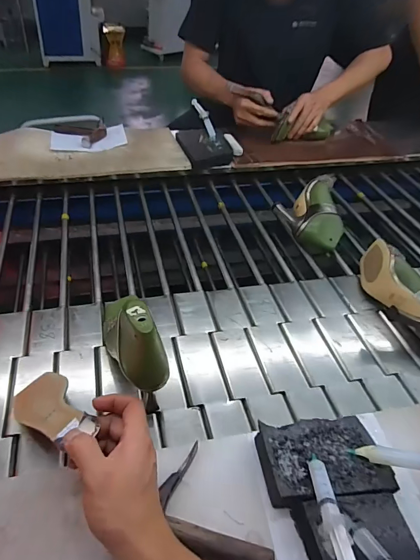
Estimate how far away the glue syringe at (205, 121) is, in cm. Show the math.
Edges: (194, 98), (215, 138)
Real span ≈ 12.9 cm
Span in the image = sqrt((215 - 194)^2 + (138 - 98)^2) = 45 px
Focal length ≈ 380 px
Depth = focal length * real span / span in the image = 380 * 12.9 / 45 = 108.9 cm
